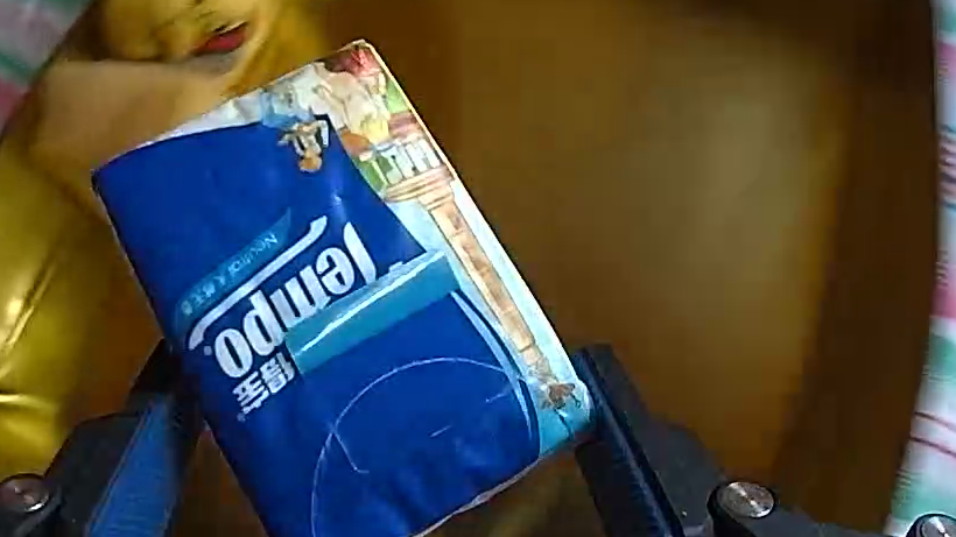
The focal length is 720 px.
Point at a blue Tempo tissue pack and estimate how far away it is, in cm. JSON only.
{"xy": [378, 371], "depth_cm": 9.1}
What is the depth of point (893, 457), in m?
0.115
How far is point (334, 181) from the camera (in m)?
0.101
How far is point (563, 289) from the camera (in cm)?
20.5
